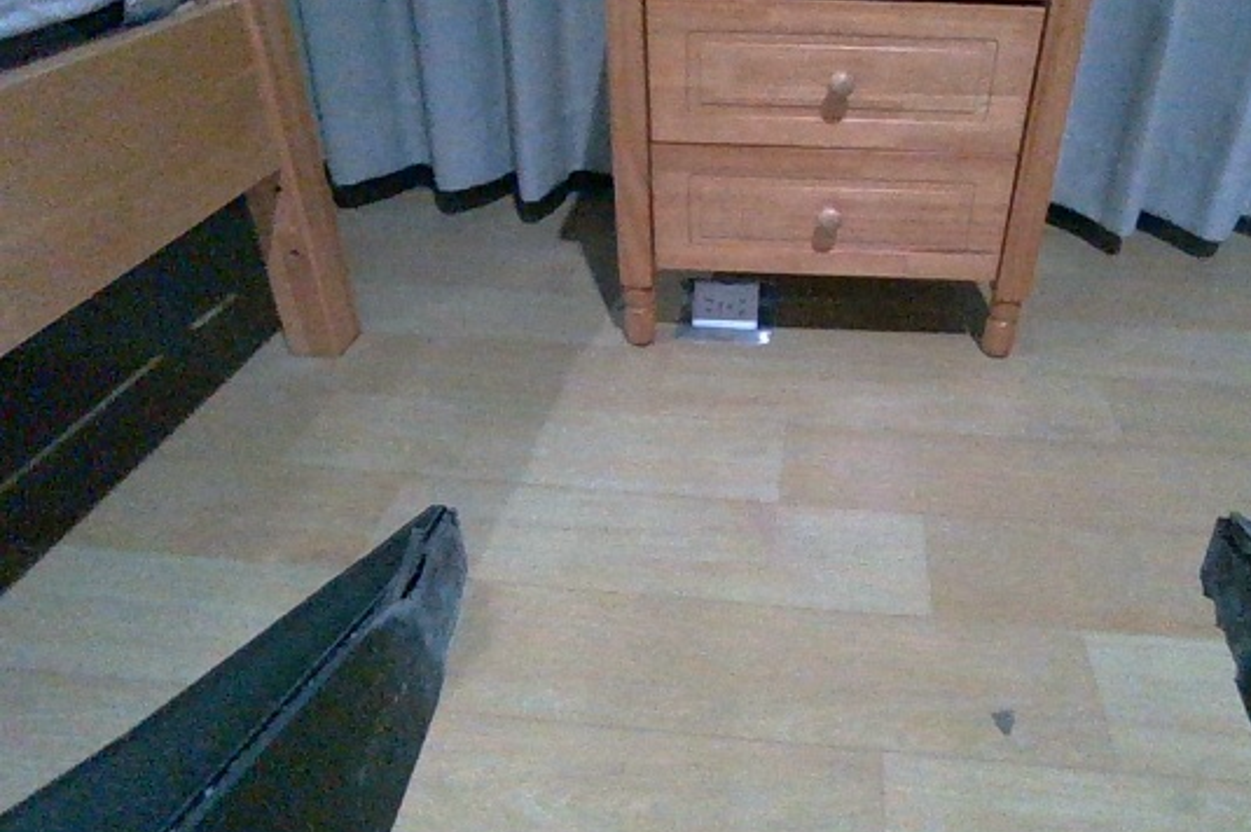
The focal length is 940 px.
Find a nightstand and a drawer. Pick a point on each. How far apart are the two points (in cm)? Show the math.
Nightstand: pixel (845, 36), depth ≈ 91.2 cm
Drawer: pixel (798, 71), depth ≈ 92.9 cm
Offset across the image ≈ 5.4 cm
Depth offset = 92.9 - 91.2 = 1.7 cm
Total distance = √(offset across the image² + depth offset²) = √(5.4² + 1.7²) = 5.7 cm
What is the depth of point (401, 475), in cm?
89.7
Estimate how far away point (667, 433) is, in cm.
96.0
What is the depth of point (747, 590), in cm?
78.0
